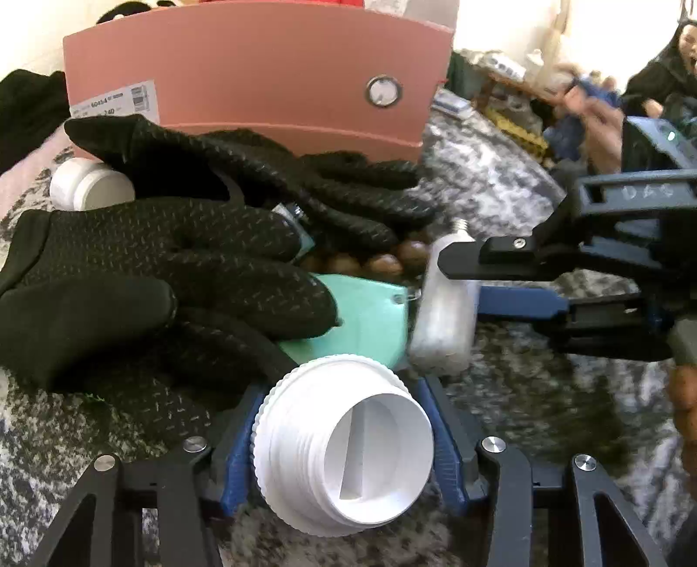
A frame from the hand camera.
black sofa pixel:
Not in the image
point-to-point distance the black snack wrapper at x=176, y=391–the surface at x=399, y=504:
Not in view
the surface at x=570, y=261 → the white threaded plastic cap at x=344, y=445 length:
0.109 m
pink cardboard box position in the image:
x=262, y=79
